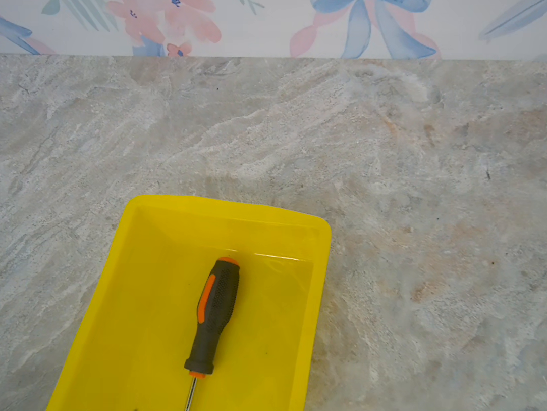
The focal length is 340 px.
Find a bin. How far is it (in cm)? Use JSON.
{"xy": [221, 206], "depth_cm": 28.5}
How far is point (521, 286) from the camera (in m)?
0.310
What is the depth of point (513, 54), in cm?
41.2
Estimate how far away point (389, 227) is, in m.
0.343
